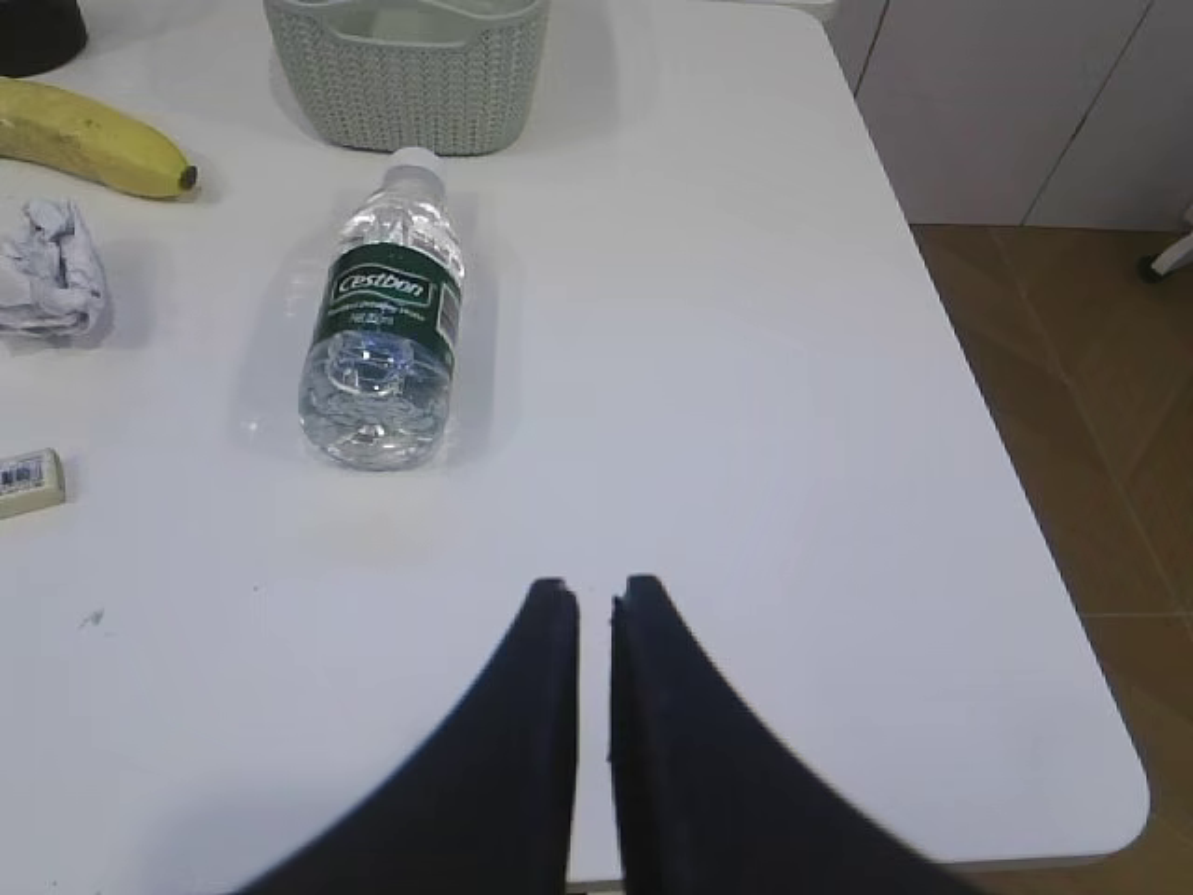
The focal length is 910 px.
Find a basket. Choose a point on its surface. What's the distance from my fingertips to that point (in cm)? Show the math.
Where the fingertips would meet: pixel (592, 604), depth ≈ 12.1 cm
Basket: pixel (386, 75), depth ≈ 48.3 cm
Ahead = object depth - fingertip depth = 48.3 - 12.1 = 36.2 cm
Right of the fingertips ≈ -11.2 cm
Down from the fingertips ≈ -20.2 cm
Distance = sqrt(ahead^2 + right^2 + down^2) = sqrt(36.2^2 + (-11.2)^2 + (-20.2)^2) = 42.9 cm
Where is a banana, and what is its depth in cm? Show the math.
Pixel: (51, 125)
Edge pixels: (84, 178), (106, 105)
Apparent size = sqrt((106 - 84)^2 + (178 - 105)^2) = 76 px
True size ≈ 4.0 cm
Distance = focal length * true size / apparent size = 910 * 4.0 / 76 = 47.9 cm
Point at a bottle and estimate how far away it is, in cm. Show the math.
Pixel: (375, 392)
Edge pixels: (323, 299), (458, 317)
Apparent size = sqrt((458 - 323)^2 + (317 - 299)^2) = 136 px
True size ≈ 5.7 cm
Distance = focal length * true size / apparent size = 910 * 5.7 / 136 = 38.1 cm
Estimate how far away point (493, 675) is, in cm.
9.1
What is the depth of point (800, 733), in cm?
34.1
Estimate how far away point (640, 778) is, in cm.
8.6
